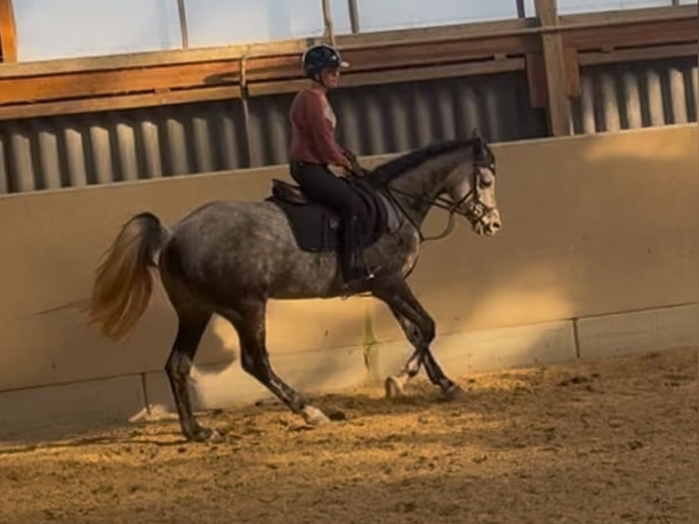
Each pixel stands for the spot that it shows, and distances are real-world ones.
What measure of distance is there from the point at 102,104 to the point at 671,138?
380cm

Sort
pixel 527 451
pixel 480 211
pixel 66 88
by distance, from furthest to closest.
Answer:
1. pixel 66 88
2. pixel 480 211
3. pixel 527 451

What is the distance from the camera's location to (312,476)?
7499 mm

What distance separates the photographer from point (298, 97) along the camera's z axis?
9642 millimetres

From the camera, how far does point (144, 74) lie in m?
13.0

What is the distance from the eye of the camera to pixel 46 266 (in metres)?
10.7

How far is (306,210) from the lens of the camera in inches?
374

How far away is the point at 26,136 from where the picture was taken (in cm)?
1281

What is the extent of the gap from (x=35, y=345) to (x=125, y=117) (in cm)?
286

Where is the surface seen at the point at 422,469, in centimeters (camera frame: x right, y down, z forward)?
(28, 80, 735)

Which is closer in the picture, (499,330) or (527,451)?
(527,451)

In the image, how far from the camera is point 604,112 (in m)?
13.9

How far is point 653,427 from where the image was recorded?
8017 mm

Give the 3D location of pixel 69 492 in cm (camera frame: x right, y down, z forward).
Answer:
(-115, 95, 779)

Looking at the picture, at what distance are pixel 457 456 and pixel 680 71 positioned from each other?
280 inches

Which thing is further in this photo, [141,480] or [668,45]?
[668,45]

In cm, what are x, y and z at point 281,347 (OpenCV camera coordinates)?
(-40, 50, 1112)

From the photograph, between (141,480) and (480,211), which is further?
(480,211)

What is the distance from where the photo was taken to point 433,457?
25.4 feet

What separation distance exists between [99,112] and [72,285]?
2479mm

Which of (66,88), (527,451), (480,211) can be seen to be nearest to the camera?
(527,451)

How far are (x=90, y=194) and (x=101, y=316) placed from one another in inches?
72.7

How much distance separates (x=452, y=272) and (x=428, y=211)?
921 millimetres
